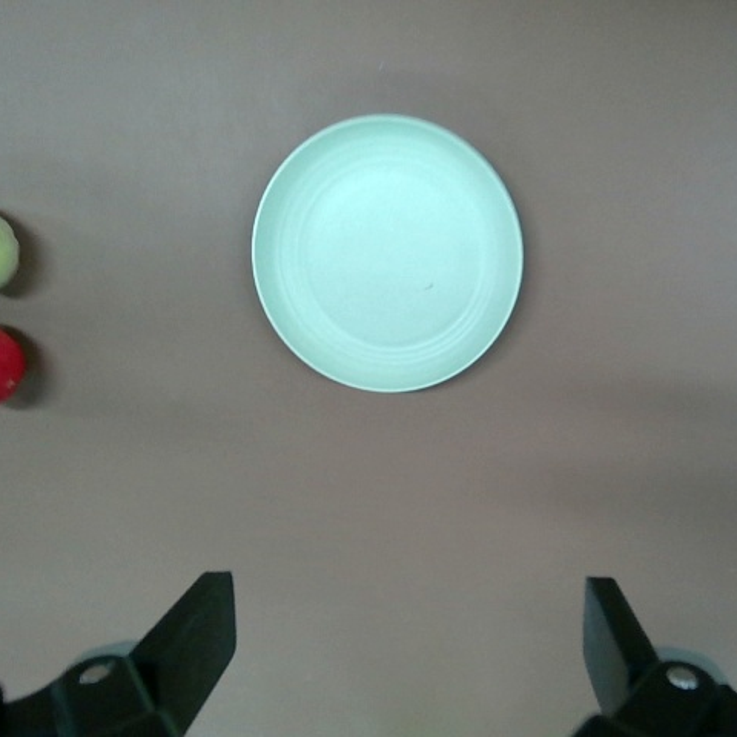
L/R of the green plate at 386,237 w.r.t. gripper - Left.
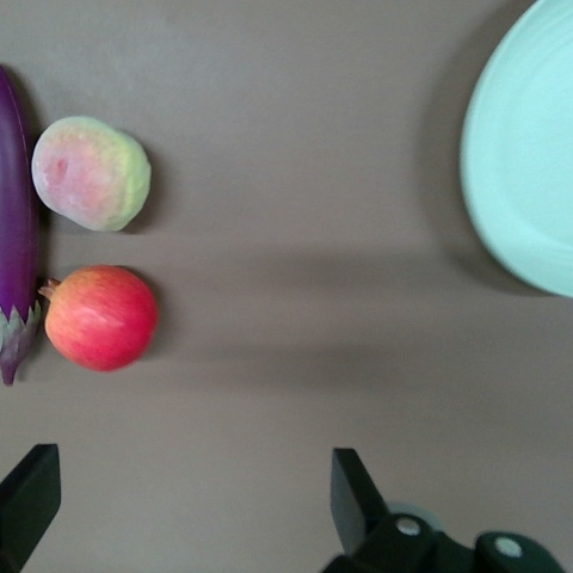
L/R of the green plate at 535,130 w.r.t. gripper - Right.
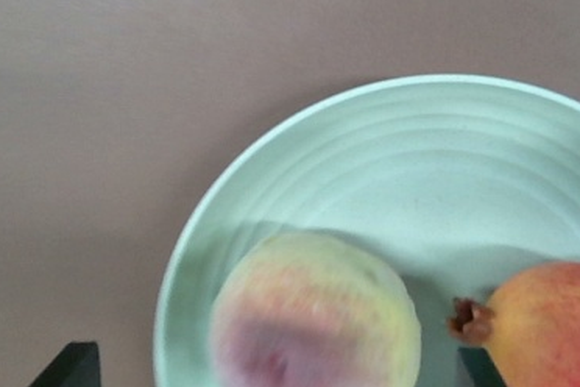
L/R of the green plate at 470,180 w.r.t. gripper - Right.
